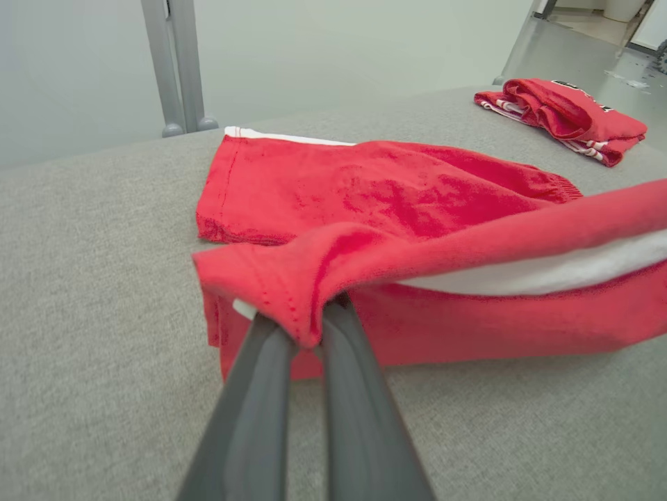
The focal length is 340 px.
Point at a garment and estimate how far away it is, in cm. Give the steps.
Location: (549, 105)
Edges: (504, 85), (632, 146)
Apparent size = sqrt((632 - 504)^2 + (146 - 85)^2) = 142 px
Actual size: about 18.2 cm
Distance = focal length * actual size / apparent size = 340 * 18.2 / 142 = 43.6 cm
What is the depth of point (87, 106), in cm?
54.8
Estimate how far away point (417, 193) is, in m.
0.268
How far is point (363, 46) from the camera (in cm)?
73.6
